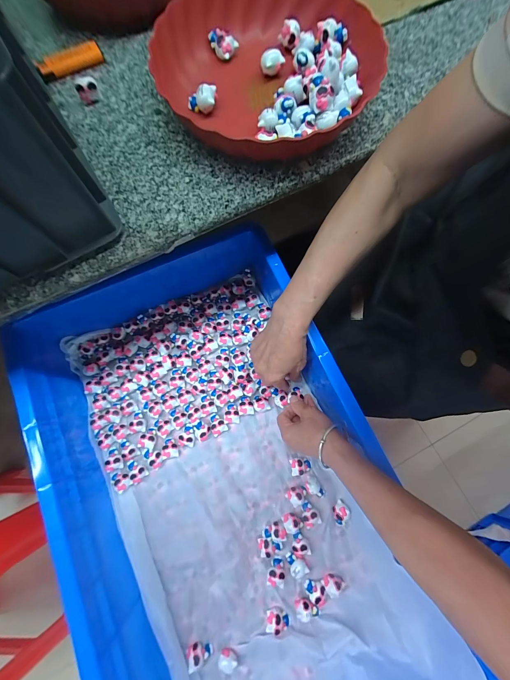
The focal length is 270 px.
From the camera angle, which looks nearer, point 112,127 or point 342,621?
point 112,127

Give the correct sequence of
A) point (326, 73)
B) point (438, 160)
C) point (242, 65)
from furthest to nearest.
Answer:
1. point (242, 65)
2. point (326, 73)
3. point (438, 160)

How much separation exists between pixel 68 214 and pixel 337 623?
0.582 m

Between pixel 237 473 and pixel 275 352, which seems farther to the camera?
pixel 237 473

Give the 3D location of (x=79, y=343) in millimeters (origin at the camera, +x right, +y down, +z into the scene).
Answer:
(-301, 6, 463)

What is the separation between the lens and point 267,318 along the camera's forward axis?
0.486 m

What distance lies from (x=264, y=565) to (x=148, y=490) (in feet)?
0.690

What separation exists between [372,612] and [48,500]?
449mm

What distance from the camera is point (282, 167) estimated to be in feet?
0.994

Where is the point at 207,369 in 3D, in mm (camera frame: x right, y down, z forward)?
(-81, 51, 464)

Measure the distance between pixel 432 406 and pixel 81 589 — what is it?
1.641ft

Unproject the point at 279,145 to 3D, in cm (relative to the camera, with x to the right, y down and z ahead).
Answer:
(2.3, -18.4, 25.6)

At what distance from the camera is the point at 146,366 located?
18.36 inches

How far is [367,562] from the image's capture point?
406mm

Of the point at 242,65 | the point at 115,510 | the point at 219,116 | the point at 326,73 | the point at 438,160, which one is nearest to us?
the point at 438,160

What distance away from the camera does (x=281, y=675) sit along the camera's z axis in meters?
0.377

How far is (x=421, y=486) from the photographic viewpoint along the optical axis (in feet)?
2.926

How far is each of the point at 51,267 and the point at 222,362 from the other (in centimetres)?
26.8

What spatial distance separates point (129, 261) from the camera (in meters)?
0.284

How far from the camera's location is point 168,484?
0.429 metres

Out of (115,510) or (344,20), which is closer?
(344,20)

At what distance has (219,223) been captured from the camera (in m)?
0.297

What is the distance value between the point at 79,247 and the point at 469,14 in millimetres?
581
